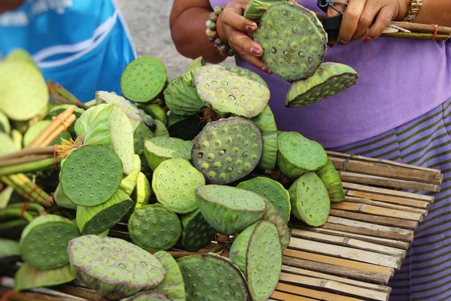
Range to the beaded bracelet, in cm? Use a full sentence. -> The camera sees the beaded bracelet at a depth of 131 centimeters.
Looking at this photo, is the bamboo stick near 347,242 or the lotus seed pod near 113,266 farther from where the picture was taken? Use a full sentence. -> Of the bamboo stick near 347,242 and the lotus seed pod near 113,266, the one with the larger depth is the bamboo stick.
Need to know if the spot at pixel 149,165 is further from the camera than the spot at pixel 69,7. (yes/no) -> No.
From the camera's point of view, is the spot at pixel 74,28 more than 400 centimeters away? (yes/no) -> No.
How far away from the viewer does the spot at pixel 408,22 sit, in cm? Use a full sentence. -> The z-distance from the camera to the spot at pixel 408,22 is 125 centimeters.
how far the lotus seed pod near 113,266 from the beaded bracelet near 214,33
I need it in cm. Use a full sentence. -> The lotus seed pod near 113,266 and the beaded bracelet near 214,33 sit about 47 centimeters from each other.
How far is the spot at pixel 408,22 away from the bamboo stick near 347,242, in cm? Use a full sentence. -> Taking depth into account, the spot at pixel 408,22 and the bamboo stick near 347,242 are 34 centimeters apart.
